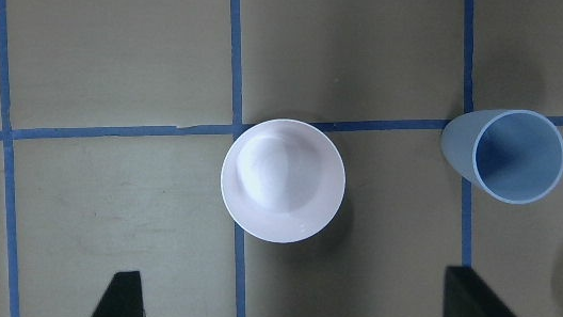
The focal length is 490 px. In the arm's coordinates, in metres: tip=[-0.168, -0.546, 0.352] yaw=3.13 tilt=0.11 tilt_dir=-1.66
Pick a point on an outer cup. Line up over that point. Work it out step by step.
Outer cup: pixel (510, 151)
Where the gripper would land: (263, 157)
Error right in the picture: about 0.241 m
Error up in the picture: about 0.006 m
Picture right, in the arm's axes = (cos(yaw), sin(yaw)) = (cos(3.13), sin(3.13)) = (-1.000, 0.012)
Picture up, in the arm's axes = (-sin(yaw), cos(yaw)) = (-0.012, -1.000)
Move = error right * picture right + error up * picture up = 0.241 * (-1.000, 0.012) + 0.006 * (-0.012, -1.000) = (-0.241, -0.003) m
New position = tip + move = (-0.168, -0.546) + (-0.241, -0.003) = (-0.409, -0.549) m
Length of the move = sqrt((-0.241)^2 + (-0.003)^2) = 0.241 m
Already lined up (within 0.02 m)? 0.241 >= 0.02, so no
